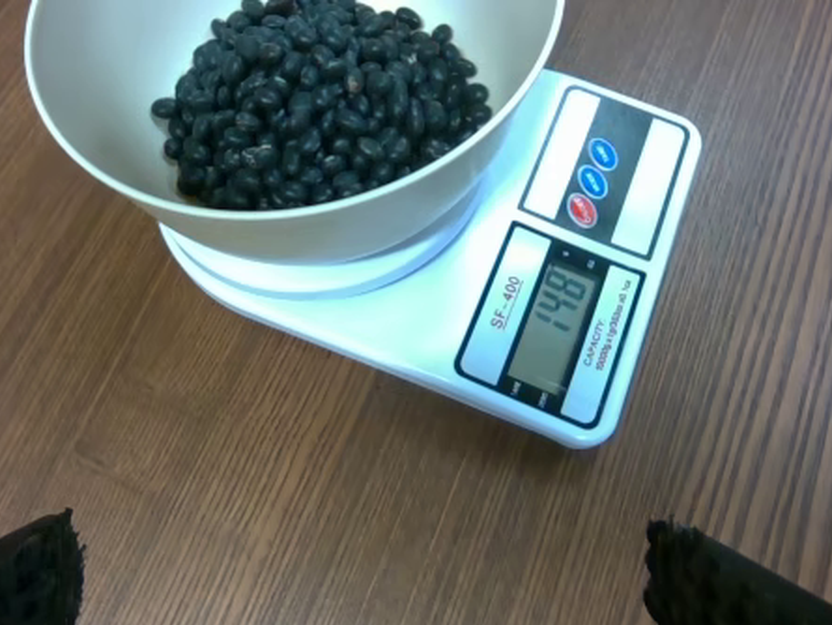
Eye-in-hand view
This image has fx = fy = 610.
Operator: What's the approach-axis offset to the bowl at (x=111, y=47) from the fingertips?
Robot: About 17.6 cm, forward only.
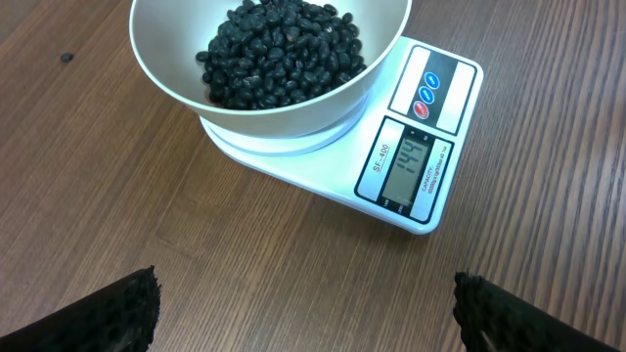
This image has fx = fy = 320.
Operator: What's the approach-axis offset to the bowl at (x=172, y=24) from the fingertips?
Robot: About 17.4 cm, forward only.
